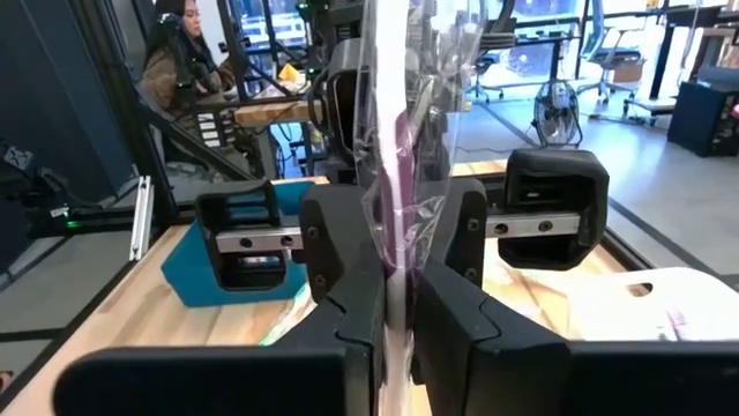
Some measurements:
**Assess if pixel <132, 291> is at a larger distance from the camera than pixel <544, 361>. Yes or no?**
yes

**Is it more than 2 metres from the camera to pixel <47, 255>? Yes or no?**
yes

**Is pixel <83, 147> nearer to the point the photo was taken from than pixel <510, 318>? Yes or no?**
no

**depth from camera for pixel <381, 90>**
0.085 metres

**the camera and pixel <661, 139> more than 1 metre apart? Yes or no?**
yes

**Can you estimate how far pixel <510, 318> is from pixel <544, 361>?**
0.027 metres

